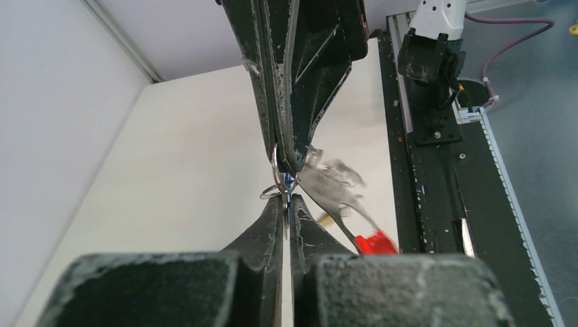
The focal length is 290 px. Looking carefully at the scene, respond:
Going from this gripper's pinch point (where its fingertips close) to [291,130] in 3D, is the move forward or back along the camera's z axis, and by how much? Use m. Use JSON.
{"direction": "back", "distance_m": 0.030}

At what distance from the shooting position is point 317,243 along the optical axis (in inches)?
3.36

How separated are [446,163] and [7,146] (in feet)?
2.674

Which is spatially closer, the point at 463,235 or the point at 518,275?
the point at 518,275

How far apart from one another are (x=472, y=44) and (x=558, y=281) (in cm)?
46.4

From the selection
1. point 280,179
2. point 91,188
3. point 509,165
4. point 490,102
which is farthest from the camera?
point 91,188

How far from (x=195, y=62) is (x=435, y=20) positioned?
711 millimetres

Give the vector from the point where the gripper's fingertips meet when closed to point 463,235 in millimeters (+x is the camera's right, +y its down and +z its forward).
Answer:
(241, 80, 252)

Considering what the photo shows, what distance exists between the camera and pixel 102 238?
0.612 m

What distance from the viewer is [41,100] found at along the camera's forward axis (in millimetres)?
637

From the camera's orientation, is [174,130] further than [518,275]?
Yes

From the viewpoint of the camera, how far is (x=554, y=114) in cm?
46.0

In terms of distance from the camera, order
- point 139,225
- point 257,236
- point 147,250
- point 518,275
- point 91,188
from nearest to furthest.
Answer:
point 257,236 → point 518,275 → point 147,250 → point 139,225 → point 91,188

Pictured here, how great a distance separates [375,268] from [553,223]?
483mm

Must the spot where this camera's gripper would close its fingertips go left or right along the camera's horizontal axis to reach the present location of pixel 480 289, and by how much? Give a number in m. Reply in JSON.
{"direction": "right", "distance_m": 0.022}

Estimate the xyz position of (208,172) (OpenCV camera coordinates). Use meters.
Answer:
(-0.175, 0.017, 0.626)

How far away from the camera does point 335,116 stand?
60.3 cm

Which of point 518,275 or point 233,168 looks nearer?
point 518,275

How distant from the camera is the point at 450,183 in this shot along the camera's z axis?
0.448 meters

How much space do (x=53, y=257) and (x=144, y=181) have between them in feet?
0.795

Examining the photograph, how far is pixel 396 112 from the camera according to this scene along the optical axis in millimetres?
569

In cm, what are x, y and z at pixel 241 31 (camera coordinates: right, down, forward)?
(-2.1, -5.7, 12.5)

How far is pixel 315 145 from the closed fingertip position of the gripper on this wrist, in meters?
0.435

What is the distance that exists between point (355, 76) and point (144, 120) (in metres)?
0.581

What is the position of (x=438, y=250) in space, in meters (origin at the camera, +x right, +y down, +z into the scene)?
(0.205, 0.119, 0.402)

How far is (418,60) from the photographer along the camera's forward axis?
1.437ft

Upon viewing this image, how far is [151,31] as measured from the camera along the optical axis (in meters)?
0.826
